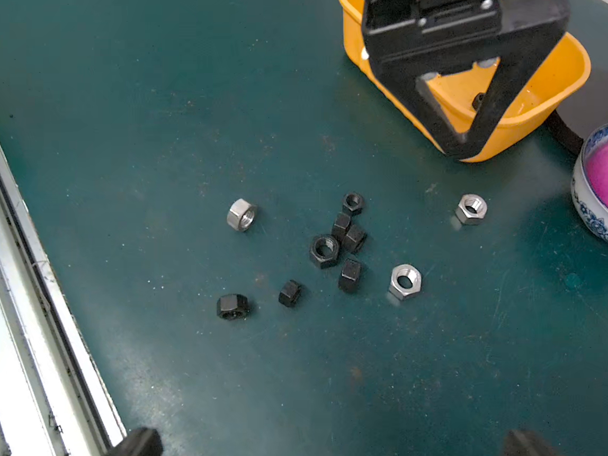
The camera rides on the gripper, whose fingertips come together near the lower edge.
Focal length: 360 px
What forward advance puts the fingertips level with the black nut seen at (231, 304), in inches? ~6.2in
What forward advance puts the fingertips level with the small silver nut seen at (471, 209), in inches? ~10.0in
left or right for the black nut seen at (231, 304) left
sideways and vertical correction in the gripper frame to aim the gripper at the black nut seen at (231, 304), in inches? left by 2.8in and down by 2.6in
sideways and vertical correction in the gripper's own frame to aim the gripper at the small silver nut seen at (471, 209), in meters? right by 0.136m and down by 0.031m
